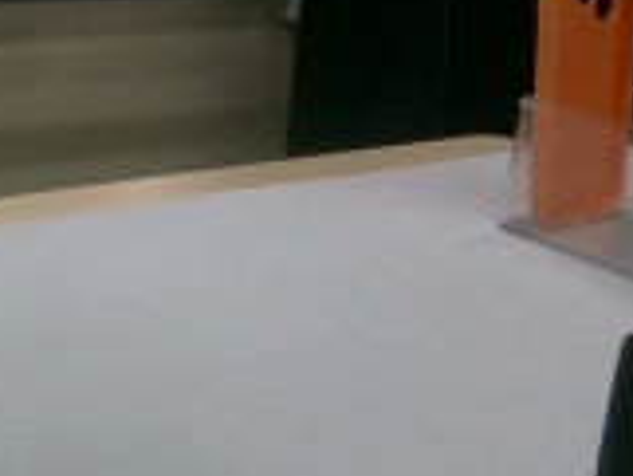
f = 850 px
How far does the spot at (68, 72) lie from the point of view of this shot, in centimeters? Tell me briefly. The depth of the spot at (68, 72) is 160.7cm.
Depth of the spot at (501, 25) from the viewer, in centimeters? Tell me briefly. In this image, the depth of the spot at (501, 25) is roughly 144.4cm.
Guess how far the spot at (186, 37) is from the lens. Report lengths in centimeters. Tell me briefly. Seen from the camera, the spot at (186, 37) lies at a depth of 176.5cm.
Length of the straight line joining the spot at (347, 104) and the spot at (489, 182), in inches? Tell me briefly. Measured point to point, the spot at (347, 104) and the spot at (489, 182) are 39.1in apart.
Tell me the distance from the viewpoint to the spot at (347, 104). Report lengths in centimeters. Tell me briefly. Looking through the camera, the spot at (347, 104) is about 157.7cm away.
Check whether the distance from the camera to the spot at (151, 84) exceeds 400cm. No.
